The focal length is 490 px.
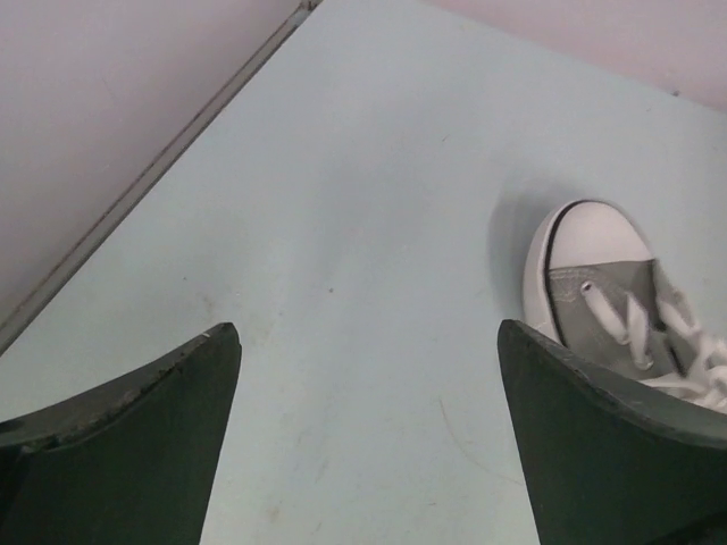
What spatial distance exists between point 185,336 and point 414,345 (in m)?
0.134

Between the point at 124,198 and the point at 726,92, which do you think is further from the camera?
the point at 726,92

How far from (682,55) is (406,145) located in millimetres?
275

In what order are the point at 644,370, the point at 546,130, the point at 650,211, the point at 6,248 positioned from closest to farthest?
the point at 644,370 < the point at 6,248 < the point at 650,211 < the point at 546,130

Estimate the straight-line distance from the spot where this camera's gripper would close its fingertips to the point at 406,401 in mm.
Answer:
142

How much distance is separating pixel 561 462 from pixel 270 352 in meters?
0.209

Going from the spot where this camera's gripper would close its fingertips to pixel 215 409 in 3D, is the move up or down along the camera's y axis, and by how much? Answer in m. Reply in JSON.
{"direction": "down", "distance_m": 0.018}

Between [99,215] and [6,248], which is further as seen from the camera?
[99,215]

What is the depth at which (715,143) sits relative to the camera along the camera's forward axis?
1.394 feet

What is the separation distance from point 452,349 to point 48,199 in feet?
0.862

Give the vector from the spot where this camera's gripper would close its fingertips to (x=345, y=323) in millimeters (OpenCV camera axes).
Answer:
(-11, 13, 149)

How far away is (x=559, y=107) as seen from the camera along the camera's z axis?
1.391 ft

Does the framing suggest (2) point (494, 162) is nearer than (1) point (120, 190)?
No

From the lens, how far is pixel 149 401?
91 mm

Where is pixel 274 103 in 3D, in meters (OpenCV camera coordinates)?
(-0.070, -0.133, 0.387)

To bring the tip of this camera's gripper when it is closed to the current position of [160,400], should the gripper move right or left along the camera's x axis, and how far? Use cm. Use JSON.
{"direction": "left", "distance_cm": 4.0}

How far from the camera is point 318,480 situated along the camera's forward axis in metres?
0.252

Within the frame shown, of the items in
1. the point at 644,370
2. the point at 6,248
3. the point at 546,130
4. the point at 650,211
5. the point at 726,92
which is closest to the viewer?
the point at 644,370

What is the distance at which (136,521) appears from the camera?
0.284 feet

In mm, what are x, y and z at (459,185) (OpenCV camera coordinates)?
(72, -65, 365)

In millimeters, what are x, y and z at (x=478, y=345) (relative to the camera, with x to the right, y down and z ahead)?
(71, 45, 300)

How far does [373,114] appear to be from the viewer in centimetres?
39.3

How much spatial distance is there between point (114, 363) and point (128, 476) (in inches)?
8.38

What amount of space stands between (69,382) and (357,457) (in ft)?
0.525

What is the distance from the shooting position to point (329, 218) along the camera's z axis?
336 mm

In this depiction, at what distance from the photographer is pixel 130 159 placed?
348 millimetres

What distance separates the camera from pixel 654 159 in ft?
1.326
